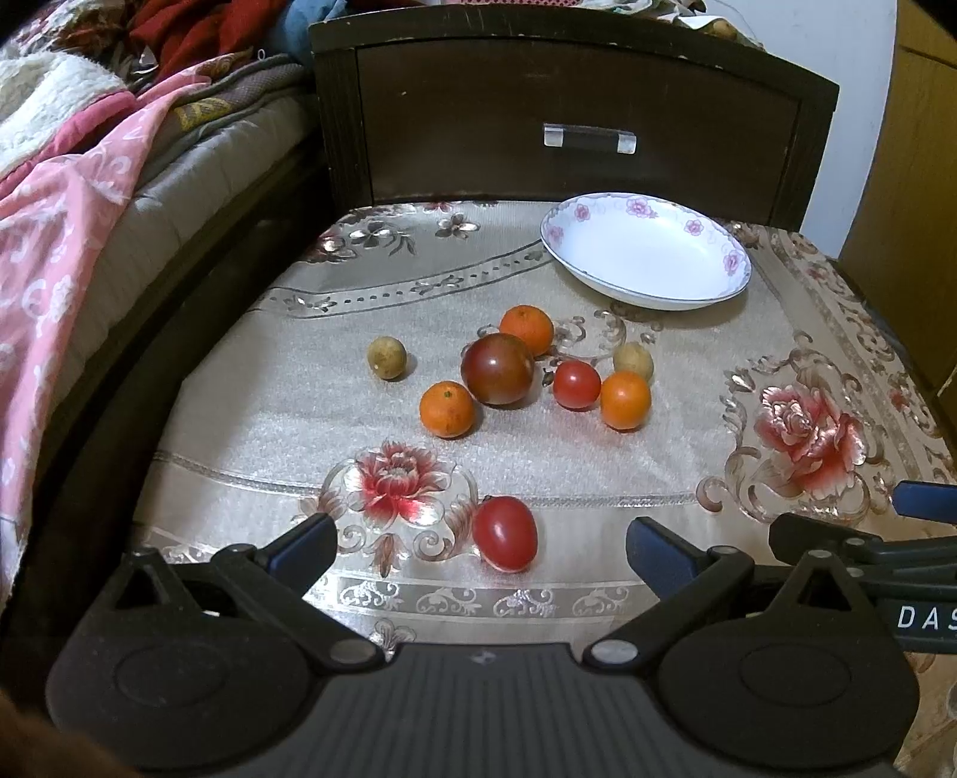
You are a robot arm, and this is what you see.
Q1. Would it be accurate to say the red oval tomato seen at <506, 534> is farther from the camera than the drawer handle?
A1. no

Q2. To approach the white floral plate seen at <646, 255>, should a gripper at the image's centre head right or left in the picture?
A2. right

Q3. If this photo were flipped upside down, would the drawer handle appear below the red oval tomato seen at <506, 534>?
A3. yes

